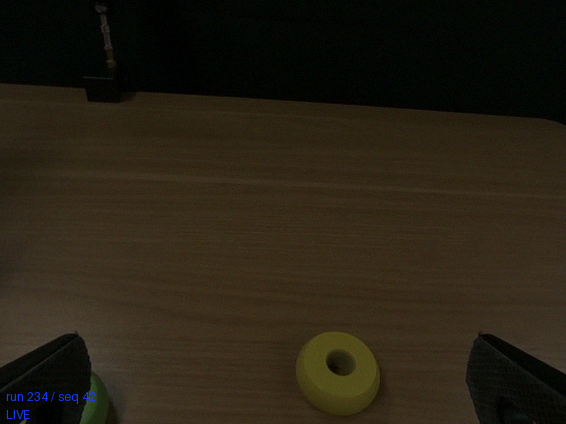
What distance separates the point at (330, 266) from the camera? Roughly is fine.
32 centimeters

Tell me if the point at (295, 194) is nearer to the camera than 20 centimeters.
no

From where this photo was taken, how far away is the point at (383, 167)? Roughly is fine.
46 centimeters

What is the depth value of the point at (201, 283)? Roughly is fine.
30 centimeters

